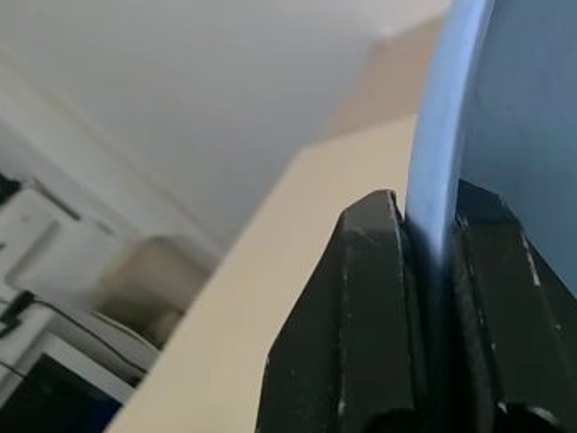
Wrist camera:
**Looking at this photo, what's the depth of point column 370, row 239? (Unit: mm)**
About 76 millimeters.

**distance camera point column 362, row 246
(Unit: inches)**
About 3.0 inches.

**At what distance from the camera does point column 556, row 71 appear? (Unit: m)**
About 0.126 meters.

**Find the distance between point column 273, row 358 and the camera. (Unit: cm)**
About 6.8 centimeters.

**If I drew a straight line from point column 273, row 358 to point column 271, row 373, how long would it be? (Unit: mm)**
About 2 millimeters.

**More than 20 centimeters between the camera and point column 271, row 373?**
No.

